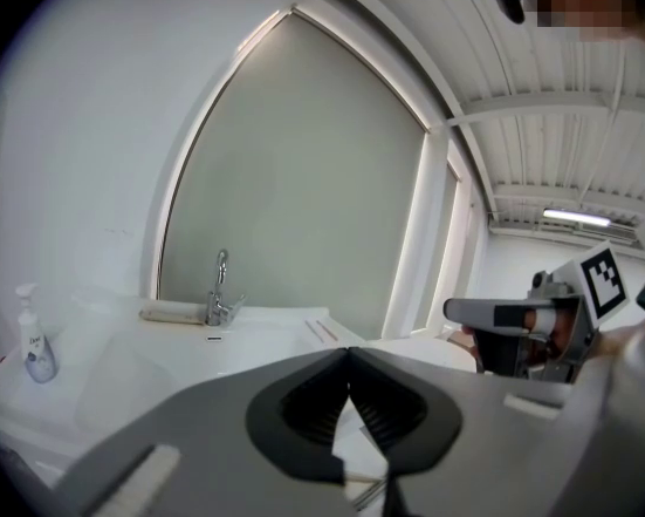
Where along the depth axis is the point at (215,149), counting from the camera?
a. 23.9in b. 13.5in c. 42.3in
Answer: a
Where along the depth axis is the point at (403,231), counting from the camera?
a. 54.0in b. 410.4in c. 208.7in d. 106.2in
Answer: a
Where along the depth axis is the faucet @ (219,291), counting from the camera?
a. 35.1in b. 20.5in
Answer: b
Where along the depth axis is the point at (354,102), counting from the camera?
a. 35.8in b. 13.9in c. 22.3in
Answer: a
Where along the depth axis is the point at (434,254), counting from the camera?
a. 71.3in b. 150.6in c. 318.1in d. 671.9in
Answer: a
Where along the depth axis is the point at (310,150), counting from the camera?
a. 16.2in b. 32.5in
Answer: b
